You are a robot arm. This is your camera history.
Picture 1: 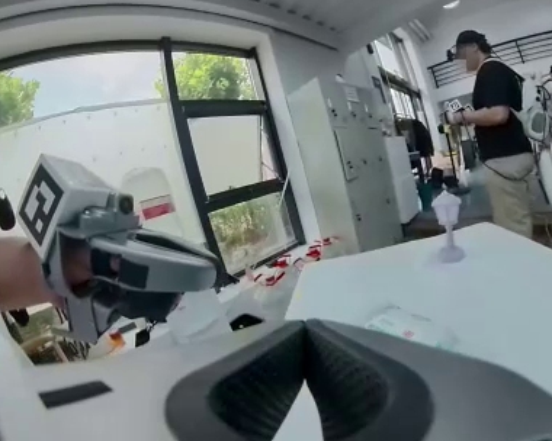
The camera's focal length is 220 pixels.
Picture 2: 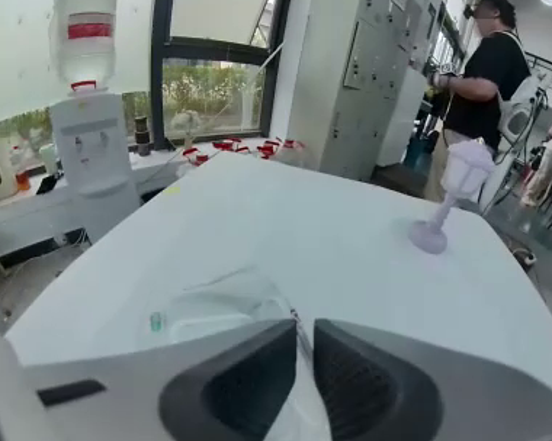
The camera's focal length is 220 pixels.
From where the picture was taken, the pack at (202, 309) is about 166mm away.
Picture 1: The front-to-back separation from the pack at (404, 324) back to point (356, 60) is 2384mm.
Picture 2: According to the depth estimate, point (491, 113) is 676mm from the camera.
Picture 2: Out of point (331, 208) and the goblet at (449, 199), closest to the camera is the goblet at (449, 199).
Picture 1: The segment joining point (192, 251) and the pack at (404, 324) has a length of 340mm.
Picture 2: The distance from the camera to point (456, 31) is 2602mm.
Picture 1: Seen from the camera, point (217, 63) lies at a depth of 1855mm.
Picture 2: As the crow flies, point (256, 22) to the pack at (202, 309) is 2021mm.
